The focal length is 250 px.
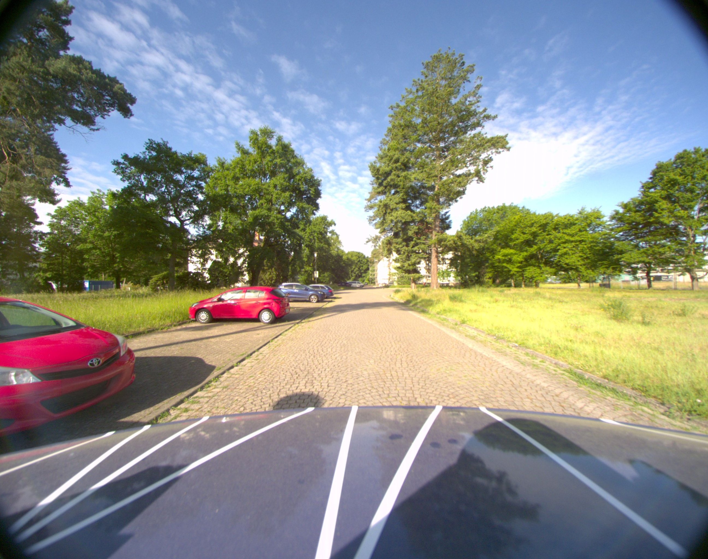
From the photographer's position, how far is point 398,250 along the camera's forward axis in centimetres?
3195

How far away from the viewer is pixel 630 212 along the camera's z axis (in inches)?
958

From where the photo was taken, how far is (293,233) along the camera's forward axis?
3823 cm

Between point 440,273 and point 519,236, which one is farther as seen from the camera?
point 519,236

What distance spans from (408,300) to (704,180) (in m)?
22.5

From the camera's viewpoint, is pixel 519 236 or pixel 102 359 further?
pixel 519 236

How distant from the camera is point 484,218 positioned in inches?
2202

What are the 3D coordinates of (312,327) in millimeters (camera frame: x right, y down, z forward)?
(-1673, 1745, 9608)

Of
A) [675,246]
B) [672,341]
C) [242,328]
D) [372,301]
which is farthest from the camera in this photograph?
[675,246]

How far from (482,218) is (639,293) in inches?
1461

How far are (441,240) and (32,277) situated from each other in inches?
2091

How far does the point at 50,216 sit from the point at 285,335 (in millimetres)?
50289

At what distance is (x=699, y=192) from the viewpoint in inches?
755

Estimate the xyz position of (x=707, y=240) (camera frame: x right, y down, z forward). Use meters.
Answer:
(27.61, -3.31, 19.49)

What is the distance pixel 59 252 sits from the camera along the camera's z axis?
119 feet

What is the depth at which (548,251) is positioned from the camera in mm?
33159

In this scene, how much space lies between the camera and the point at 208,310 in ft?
31.9

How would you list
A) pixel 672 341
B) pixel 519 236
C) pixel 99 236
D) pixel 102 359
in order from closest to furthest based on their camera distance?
pixel 102 359 → pixel 672 341 → pixel 519 236 → pixel 99 236

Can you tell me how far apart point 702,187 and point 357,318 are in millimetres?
31191

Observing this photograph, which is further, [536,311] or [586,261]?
[586,261]

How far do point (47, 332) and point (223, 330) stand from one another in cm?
571

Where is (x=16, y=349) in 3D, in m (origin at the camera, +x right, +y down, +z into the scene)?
(-4.00, 0.79, 2.94)

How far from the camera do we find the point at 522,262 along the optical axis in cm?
3630
